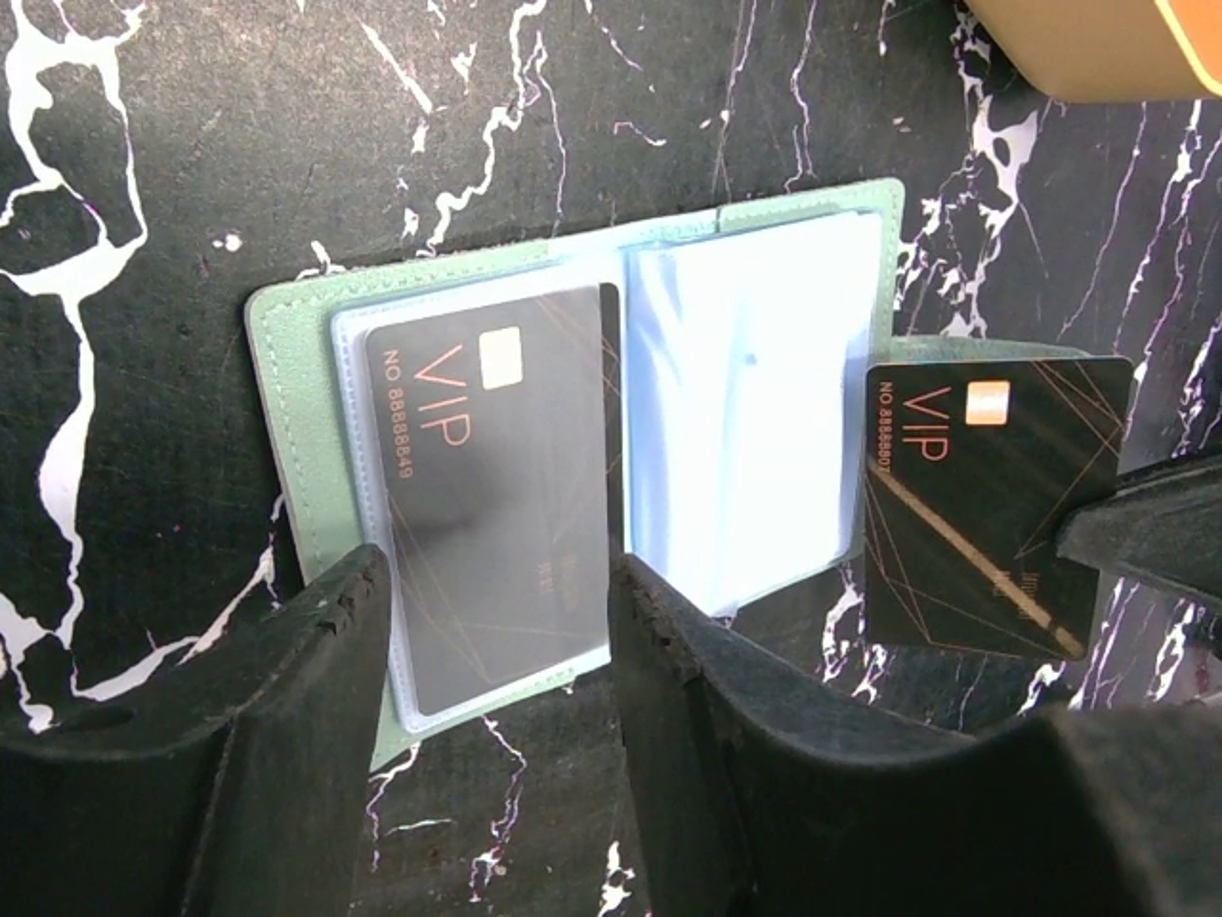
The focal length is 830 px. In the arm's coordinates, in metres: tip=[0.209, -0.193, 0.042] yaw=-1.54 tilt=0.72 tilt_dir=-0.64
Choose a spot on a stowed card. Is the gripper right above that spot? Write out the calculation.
Stowed card: at (991, 434)
Spot straight below the gripper: (452, 528)
Offset right in the picture ≈ 0.125 m
Offset up in the picture ≈ 0.010 m
Picture right, in the arm's axes = (cos(yaw), sin(yaw)) = (cos(-1.54), sin(-1.54)) = (0.031, -1.000)
Picture up, in the arm's axes = (-sin(yaw), cos(yaw)) = (1.000, 0.031)
Move = offset right × picture right + offset up × picture up = 0.125 × (0.031, -1.000) + 0.010 × (1.000, 0.031) = (0.014, -0.125) m
Target = tip + move = (0.209, -0.193) + (0.014, -0.125) = (0.223, -0.318) m
Distance to move = √(0.014² + (-0.125)²) = 0.126 m
Lined up (within 0.02 m)? 0.126 ≥ 0.02, so no
